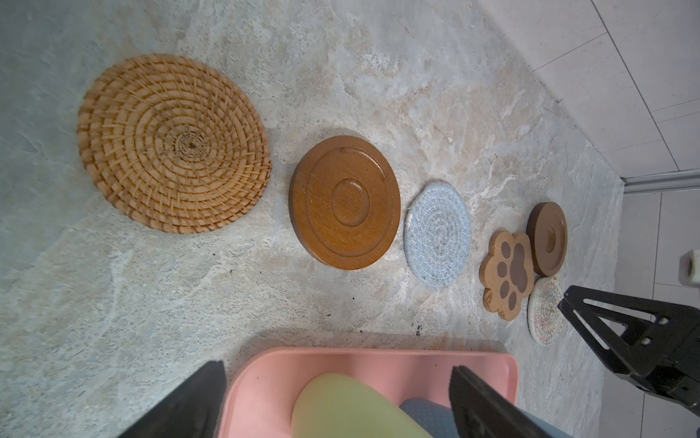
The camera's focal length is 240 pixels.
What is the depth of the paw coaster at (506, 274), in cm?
32.8
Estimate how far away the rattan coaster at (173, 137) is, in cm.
14.8
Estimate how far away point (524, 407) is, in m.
0.381
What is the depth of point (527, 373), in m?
0.384
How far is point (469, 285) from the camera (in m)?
0.313
